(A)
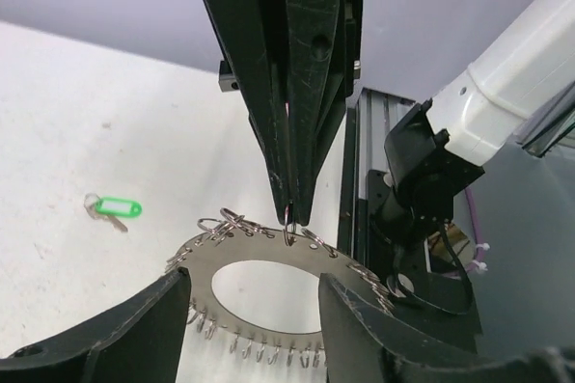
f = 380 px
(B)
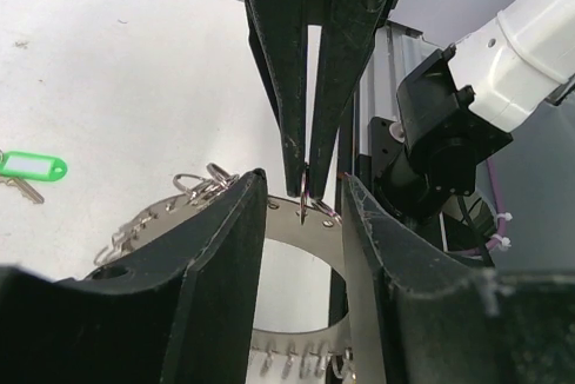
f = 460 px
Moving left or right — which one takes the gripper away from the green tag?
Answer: right
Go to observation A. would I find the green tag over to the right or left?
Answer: left
